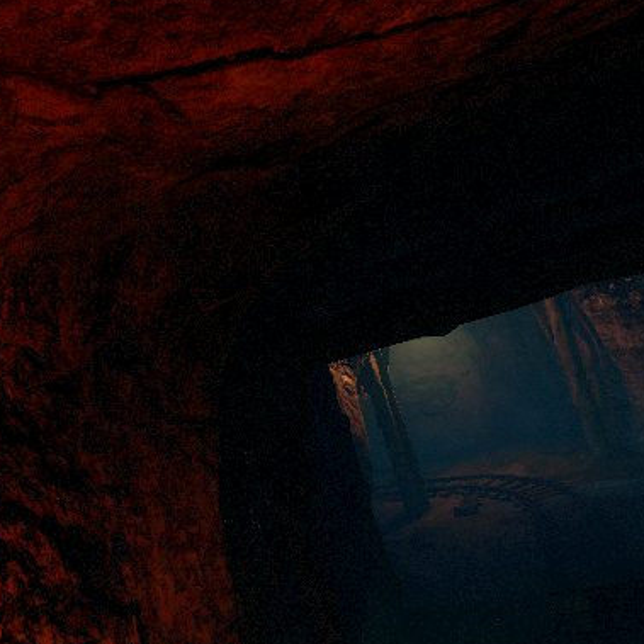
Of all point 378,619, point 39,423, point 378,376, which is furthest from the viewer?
point 378,376

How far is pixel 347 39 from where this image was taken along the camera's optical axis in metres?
1.46

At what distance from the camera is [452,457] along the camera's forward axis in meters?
16.2

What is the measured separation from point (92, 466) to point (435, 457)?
15.2 m

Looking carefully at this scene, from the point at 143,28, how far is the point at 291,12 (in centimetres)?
33

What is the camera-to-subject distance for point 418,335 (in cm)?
400

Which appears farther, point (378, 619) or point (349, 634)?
point (378, 619)

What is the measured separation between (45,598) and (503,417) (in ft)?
51.9

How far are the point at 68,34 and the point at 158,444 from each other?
2398mm

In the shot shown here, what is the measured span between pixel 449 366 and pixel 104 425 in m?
14.6

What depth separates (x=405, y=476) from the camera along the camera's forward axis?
11825 millimetres

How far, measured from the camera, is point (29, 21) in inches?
44.8

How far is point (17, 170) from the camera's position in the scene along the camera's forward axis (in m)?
1.65

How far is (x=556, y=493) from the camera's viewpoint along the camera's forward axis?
35.1 ft

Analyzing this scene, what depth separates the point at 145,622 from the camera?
2807 mm

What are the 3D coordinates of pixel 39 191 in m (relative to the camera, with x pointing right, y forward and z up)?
(-1.01, 1.86, 0.46)

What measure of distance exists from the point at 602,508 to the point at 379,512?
4800 mm

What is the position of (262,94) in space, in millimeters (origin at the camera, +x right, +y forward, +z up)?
(-183, 1626, 648)

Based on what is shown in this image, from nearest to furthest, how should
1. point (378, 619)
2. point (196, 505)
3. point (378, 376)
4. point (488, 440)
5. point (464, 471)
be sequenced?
point (196, 505) < point (378, 619) < point (378, 376) < point (464, 471) < point (488, 440)

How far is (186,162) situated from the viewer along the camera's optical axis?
2.02 meters

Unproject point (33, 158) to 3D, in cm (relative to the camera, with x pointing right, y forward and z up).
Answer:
(-90, 163, 50)

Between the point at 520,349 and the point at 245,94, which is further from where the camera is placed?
the point at 520,349

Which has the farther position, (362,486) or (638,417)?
(638,417)
